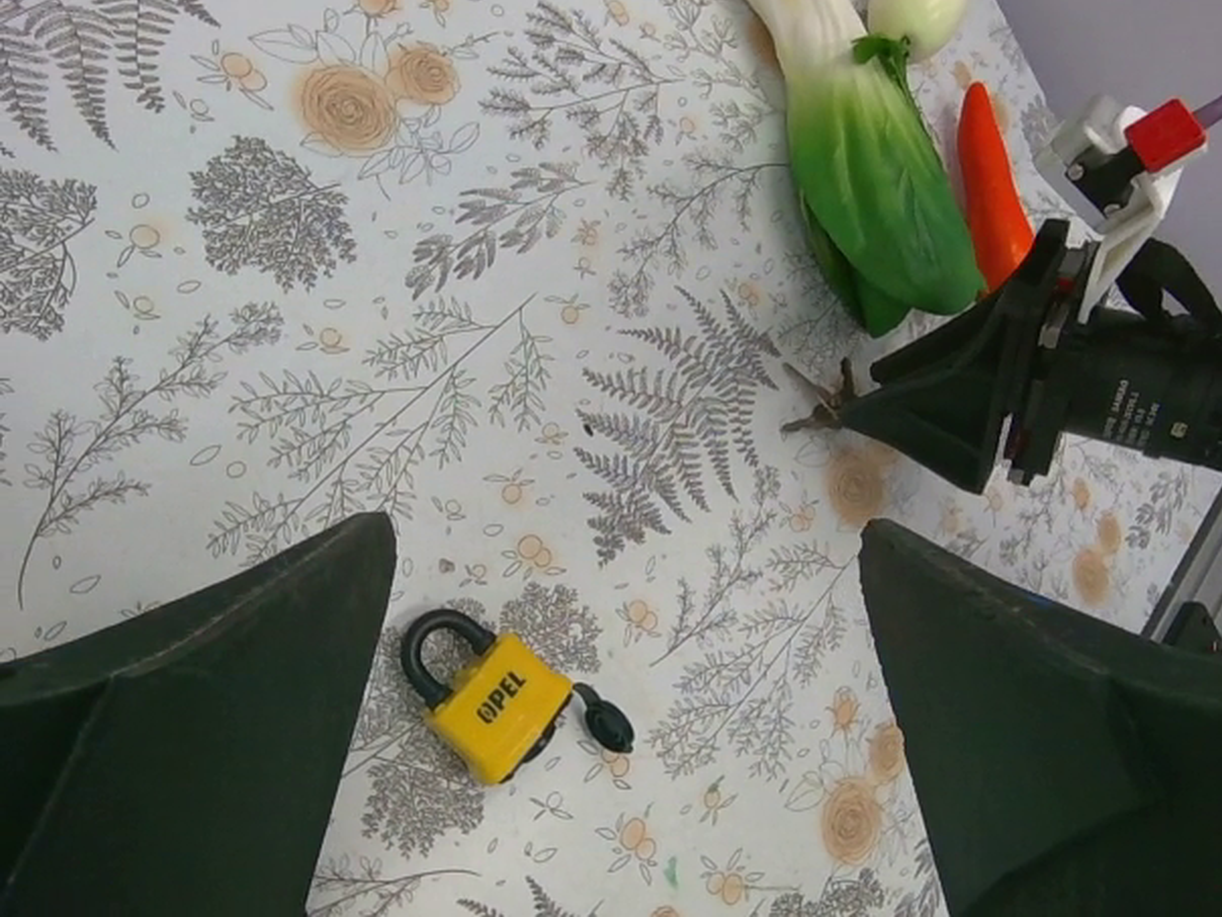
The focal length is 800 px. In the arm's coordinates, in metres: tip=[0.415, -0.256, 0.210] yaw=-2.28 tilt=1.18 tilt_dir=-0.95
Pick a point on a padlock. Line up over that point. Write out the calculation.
Padlock: pixel (500, 705)
Where the gripper would land: (383, 583)
Error right in the picture ≈ 0.041 m
Error up in the picture ≈ -0.044 m
Picture right, in the arm's axes = (cos(yaw), sin(yaw)) = (cos(-2.28), sin(-2.28)) = (-0.651, -0.759)
Picture up, in the arm's axes = (-sin(yaw), cos(yaw)) = (0.759, -0.651)
Move = error right × picture right + error up × picture up = 0.041 × (-0.651, -0.759) + (-0.044) × (0.759, -0.651) = (-0.060, -0.002) m
Goal = tip + move = (0.415, -0.256) + (-0.060, -0.002) = (0.355, -0.258) m
Distance to move = √((-0.060)² + (-0.002)²) = 0.060 m
Already lined up (within 0.02 m)? 0.060 ≥ 0.02, so no
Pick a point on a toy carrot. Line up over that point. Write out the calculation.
Toy carrot: pixel (1000, 227)
Where the gripper would land: (383, 583)
Error right in the picture ≈ 0.347 m
Error up in the picture ≈ 0.228 m
Picture right, in the arm's axes = (cos(yaw), sin(yaw)) = (cos(-2.28), sin(-2.28)) = (-0.651, -0.759)
Picture up, in the arm's axes = (-sin(yaw), cos(yaw)) = (0.759, -0.651)
Move = error right × picture right + error up × picture up = 0.347 × (-0.651, -0.759) + 0.228 × (0.759, -0.651) = (-0.053, -0.412) m
Goal = tip + move = (0.415, -0.256) + (-0.053, -0.412) = (0.362, -0.668) m
Distance to move = √((-0.053)² + (-0.412)²) = 0.415 m
Already lined up (within 0.02 m)? 0.415 ≥ 0.02, so no
